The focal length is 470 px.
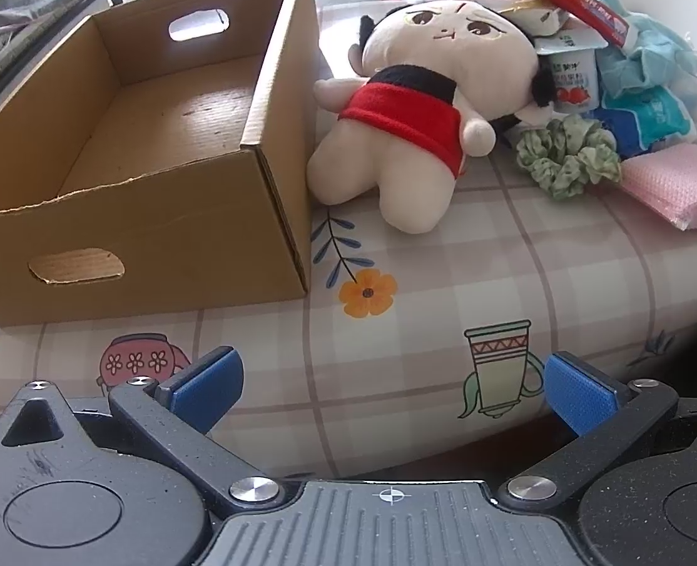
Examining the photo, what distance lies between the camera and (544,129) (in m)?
0.33

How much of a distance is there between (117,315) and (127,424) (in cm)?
24.4

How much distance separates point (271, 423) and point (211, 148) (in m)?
0.27

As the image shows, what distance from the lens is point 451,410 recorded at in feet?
0.90

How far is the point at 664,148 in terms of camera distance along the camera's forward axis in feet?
1.01

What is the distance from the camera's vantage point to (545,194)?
1.052ft

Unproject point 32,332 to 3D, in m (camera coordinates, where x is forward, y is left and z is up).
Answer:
(0.309, 0.250, -0.043)

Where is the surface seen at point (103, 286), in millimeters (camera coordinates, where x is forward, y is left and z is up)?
(275, 158, -5)

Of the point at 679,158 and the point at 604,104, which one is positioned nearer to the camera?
the point at 679,158

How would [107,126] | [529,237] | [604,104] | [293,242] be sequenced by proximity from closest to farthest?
[293,242], [529,237], [604,104], [107,126]

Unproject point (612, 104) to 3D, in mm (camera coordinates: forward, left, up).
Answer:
(336, -223, 150)

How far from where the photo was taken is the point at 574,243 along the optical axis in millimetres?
280

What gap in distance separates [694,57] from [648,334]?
0.28 metres

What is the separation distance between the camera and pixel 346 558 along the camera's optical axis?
0.05m

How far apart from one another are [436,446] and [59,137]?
0.46m

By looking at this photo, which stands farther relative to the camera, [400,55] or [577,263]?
[400,55]

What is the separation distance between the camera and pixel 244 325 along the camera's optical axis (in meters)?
0.29

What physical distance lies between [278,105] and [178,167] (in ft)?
0.25

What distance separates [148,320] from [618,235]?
0.32m

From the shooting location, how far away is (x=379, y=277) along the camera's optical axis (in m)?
0.29

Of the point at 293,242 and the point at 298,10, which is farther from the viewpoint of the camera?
the point at 298,10

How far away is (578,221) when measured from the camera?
29.6 cm

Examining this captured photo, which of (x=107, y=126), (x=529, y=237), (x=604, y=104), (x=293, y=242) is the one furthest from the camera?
(x=107, y=126)
